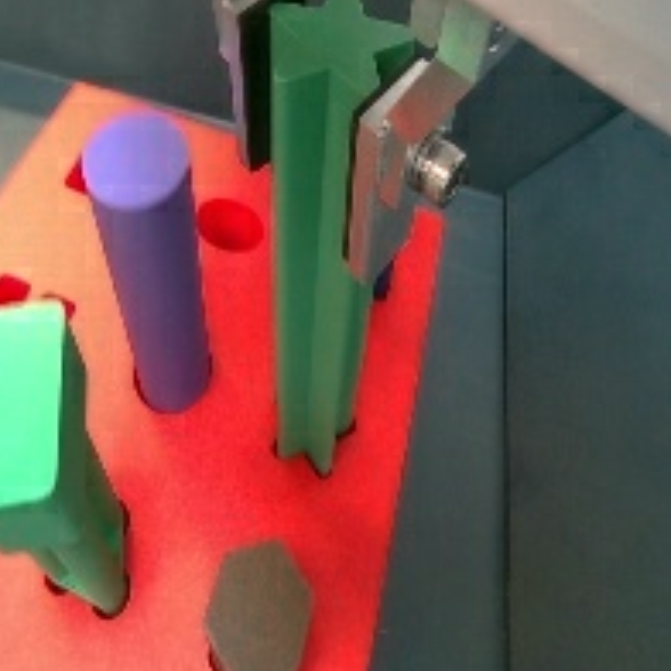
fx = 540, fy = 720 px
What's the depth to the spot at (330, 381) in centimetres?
18.6 centimetres
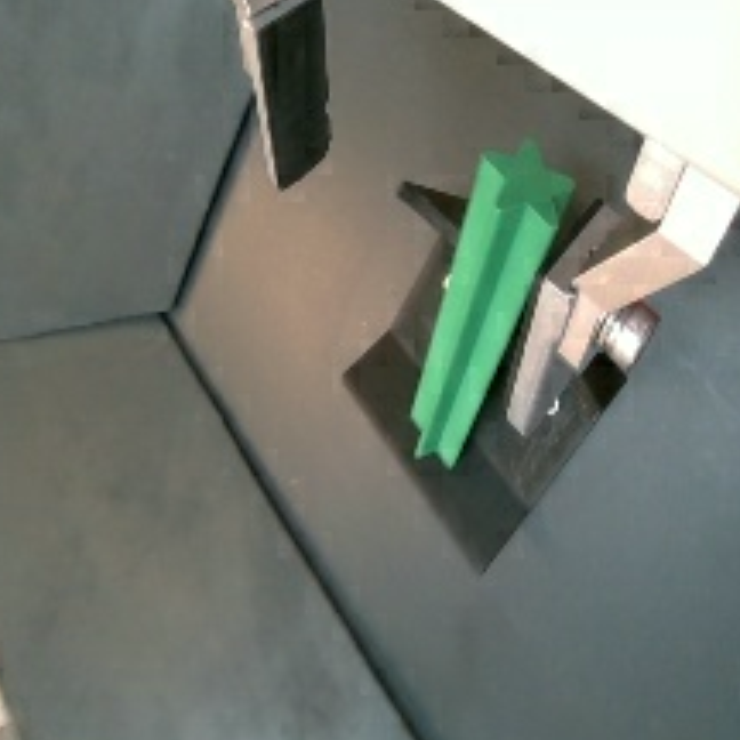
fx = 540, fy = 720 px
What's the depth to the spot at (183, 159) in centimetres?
40.7 centimetres
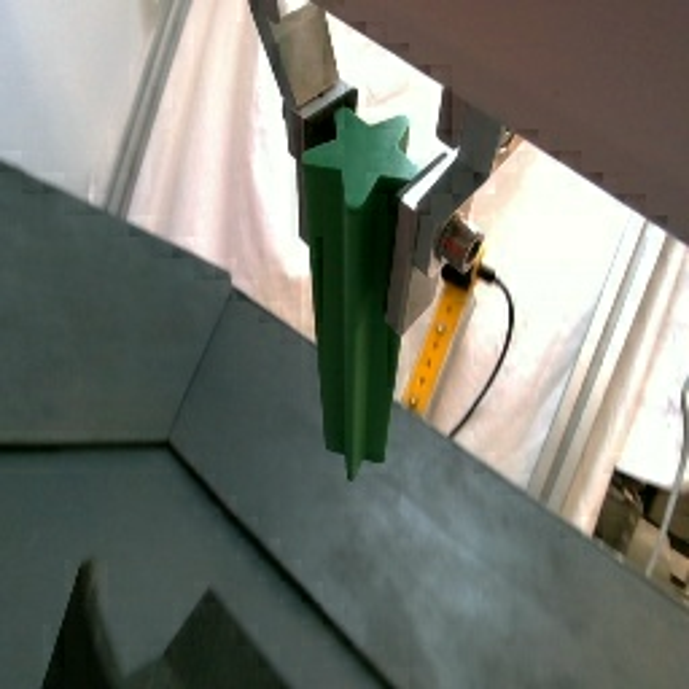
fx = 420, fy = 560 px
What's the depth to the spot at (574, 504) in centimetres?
47.8 centimetres
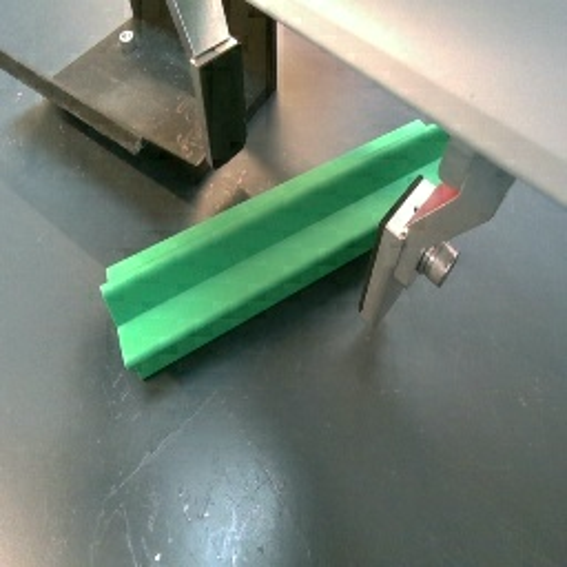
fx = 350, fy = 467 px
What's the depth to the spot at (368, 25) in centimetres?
6.9 centimetres
